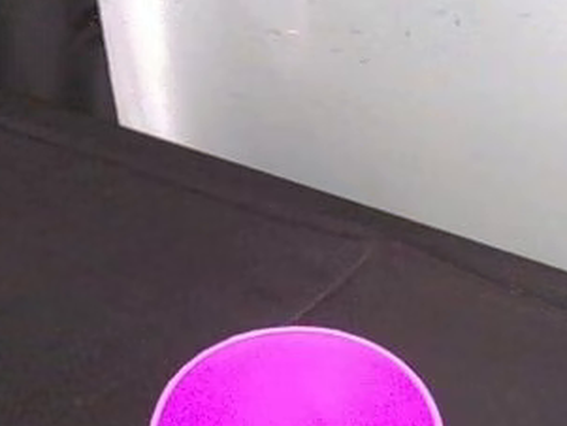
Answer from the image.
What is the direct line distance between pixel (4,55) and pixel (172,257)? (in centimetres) 50.7
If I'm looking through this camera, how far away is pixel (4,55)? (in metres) 0.854
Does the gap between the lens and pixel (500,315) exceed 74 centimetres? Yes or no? No.
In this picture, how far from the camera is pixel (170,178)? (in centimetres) 55.9
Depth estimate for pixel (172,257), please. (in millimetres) 463
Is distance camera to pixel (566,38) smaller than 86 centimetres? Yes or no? Yes.
